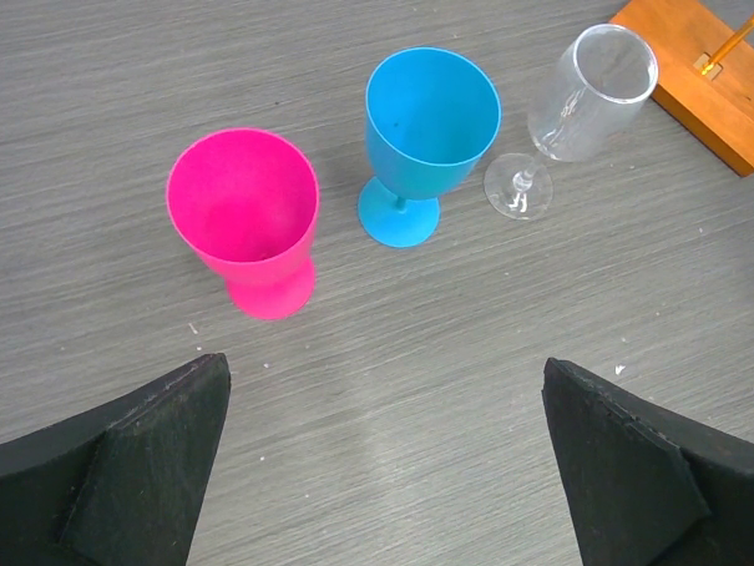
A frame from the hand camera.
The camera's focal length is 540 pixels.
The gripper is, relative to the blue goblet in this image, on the left.
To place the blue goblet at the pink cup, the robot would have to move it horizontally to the left in the image.
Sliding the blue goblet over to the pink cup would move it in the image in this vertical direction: down.
